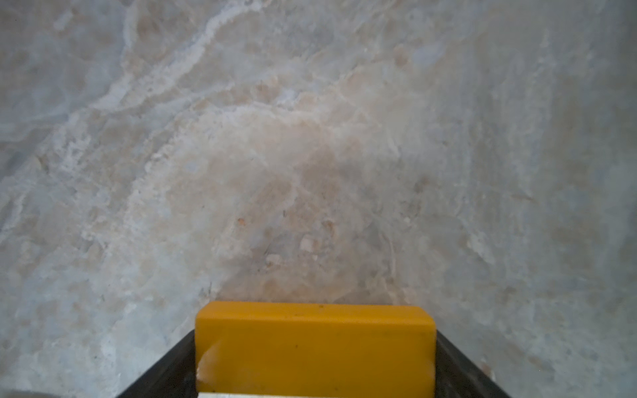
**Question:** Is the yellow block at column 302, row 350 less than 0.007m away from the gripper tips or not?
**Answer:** No

